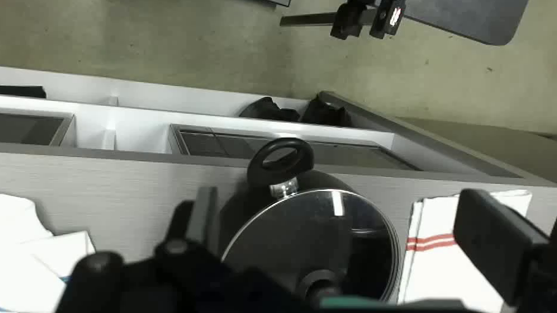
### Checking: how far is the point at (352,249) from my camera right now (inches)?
Approximately 24.4 in.

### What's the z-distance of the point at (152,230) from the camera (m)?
Approximately 0.586 m.

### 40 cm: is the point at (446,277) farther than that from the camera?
Yes.

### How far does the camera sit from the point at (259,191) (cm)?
Approximately 57.8 cm.

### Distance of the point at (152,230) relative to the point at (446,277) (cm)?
Approximately 52.8 cm.

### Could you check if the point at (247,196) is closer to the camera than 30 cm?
No.

